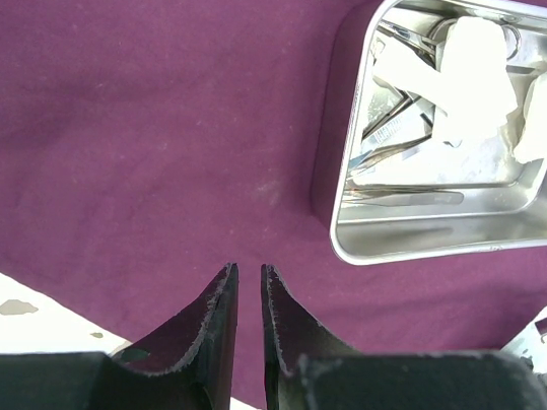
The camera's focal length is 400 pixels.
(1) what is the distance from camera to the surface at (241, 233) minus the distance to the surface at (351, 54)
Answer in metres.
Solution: 0.055
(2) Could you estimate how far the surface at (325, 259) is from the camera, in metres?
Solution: 0.297
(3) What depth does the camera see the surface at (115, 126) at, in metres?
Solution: 0.209
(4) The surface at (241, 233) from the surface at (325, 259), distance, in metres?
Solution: 0.072
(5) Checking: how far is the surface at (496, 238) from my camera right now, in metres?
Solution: 0.316
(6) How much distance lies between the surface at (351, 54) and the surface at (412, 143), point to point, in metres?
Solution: 0.098
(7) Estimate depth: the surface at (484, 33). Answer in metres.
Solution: 0.246
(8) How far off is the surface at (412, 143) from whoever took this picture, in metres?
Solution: 0.278
